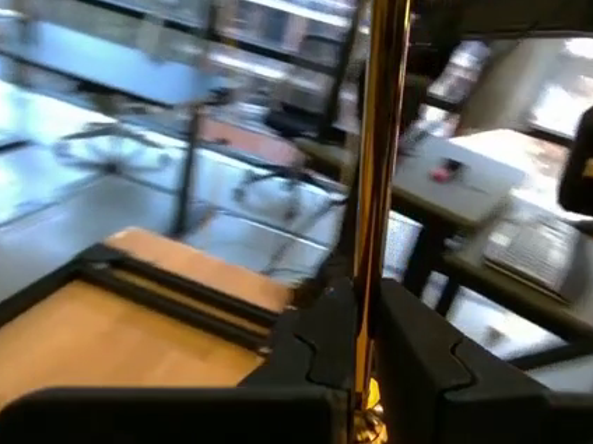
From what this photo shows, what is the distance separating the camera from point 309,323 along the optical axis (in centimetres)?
7.9

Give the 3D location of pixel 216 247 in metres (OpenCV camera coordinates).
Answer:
(-0.423, 0.137, 2.424)

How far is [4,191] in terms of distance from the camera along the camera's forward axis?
2511mm

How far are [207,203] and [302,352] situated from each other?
2.83 metres

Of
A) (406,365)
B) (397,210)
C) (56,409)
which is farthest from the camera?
(397,210)

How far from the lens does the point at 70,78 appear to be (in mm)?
1934

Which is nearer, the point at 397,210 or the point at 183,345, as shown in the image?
the point at 183,345

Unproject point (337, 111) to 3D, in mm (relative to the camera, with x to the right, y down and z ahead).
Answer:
(96, -256, 1039)

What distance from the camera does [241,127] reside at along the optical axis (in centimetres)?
332.3

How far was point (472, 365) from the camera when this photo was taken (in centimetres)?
6.4

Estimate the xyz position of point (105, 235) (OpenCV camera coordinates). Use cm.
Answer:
(-97.8, 6.8, 236.9)

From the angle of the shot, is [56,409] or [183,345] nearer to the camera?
[56,409]

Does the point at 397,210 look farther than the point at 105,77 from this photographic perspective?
No

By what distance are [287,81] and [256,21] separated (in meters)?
0.46

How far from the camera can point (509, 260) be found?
0.90 meters

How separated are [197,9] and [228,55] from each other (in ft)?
1.27

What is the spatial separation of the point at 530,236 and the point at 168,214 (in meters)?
2.10

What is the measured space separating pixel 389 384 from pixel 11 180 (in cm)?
303.4

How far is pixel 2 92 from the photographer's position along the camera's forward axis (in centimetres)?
368.7

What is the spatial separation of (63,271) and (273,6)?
9.518 feet

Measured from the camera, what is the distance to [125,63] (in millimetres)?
2267

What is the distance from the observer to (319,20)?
120.69 inches

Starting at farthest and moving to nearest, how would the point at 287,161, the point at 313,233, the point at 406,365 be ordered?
the point at 287,161 > the point at 313,233 > the point at 406,365
